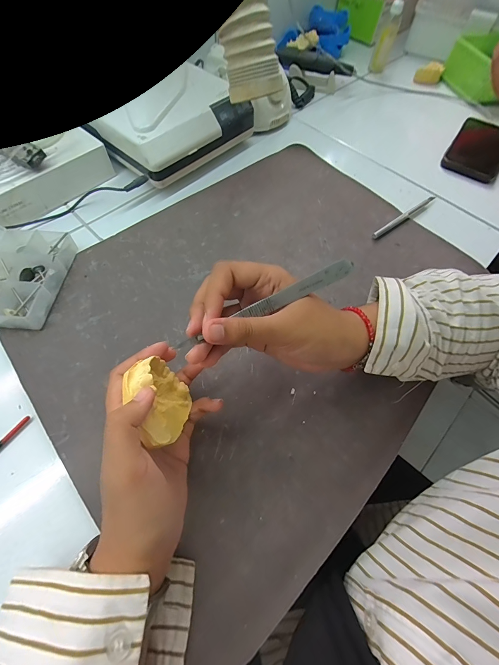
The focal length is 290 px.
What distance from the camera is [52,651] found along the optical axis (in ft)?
0.482

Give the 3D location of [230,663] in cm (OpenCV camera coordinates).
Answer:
(-1.2, 21.5, 19.3)

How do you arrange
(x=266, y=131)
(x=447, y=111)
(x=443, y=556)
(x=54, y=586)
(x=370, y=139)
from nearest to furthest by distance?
(x=54, y=586)
(x=443, y=556)
(x=266, y=131)
(x=447, y=111)
(x=370, y=139)

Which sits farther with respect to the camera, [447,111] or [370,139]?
[370,139]

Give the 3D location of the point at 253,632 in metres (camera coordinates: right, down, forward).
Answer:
(0.003, 0.206, 0.204)

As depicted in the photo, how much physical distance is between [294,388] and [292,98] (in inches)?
20.26

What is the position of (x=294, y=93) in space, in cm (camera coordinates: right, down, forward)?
(7.8, -41.6, 49.4)

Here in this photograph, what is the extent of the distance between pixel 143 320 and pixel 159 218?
0.497 ft

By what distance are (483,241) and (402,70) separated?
48.6 cm

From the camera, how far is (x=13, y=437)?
250 millimetres

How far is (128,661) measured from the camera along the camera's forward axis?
0.489 feet

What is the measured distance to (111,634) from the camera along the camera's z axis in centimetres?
15.0

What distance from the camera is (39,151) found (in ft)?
1.082

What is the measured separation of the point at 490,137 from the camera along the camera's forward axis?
1.533 ft

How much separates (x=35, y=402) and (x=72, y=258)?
0.557 feet

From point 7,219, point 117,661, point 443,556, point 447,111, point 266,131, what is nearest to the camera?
point 117,661

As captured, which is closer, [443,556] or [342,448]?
[443,556]

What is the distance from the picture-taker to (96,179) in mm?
395

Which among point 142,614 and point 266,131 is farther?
point 266,131

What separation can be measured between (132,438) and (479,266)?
426 mm

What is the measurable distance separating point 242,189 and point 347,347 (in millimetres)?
304

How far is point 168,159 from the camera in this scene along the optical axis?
36.3cm

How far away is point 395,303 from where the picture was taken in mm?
226
